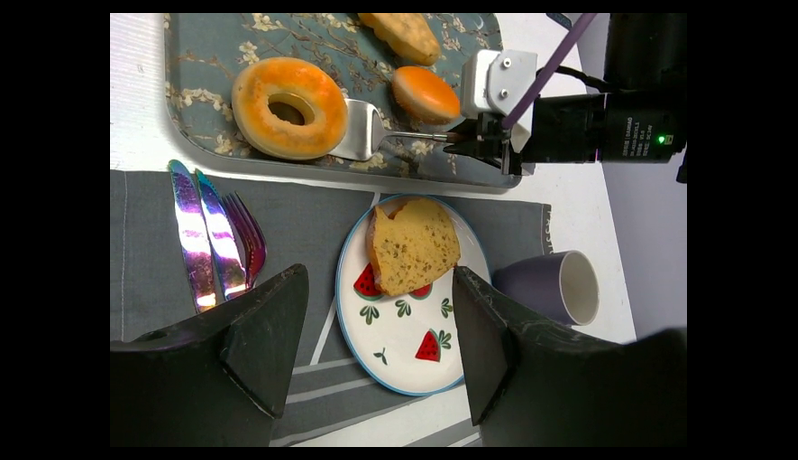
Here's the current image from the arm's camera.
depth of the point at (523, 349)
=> 2.7 inches
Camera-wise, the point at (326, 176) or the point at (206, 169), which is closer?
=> the point at (206, 169)
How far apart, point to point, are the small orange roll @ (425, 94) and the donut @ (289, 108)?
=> 6.2 inches
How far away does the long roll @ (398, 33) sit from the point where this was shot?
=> 15.2 inches
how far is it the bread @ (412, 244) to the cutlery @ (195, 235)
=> 7.5 inches
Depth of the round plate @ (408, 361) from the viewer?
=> 14.0 inches
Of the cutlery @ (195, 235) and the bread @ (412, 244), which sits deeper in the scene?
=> the bread
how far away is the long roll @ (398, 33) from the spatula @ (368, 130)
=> 4.9 inches
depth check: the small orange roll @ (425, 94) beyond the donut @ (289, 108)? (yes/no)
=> yes
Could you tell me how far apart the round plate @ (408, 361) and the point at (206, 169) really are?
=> 10.1 inches
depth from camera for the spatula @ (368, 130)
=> 13.9 inches
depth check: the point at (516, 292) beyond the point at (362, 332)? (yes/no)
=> yes
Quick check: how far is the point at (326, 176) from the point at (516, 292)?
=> 10.0 inches
